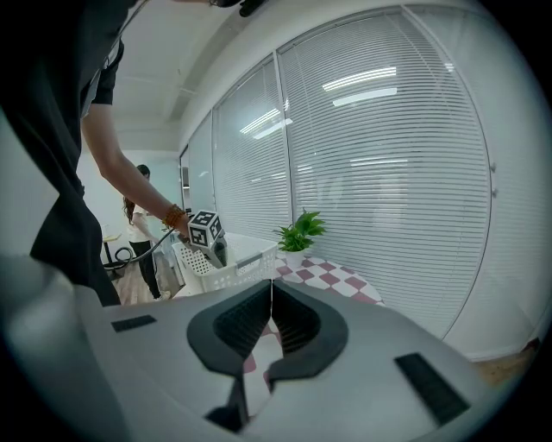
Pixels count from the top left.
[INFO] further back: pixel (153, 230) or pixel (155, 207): Pixel (153, 230).
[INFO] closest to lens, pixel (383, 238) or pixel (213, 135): Pixel (383, 238).
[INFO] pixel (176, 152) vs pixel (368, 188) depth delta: 211 cm.
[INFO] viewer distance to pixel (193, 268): 49 cm.
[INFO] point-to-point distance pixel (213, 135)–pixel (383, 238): 195 cm.
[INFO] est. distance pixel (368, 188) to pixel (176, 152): 391 cm.
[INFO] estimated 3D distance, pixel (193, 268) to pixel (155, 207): 31 cm.
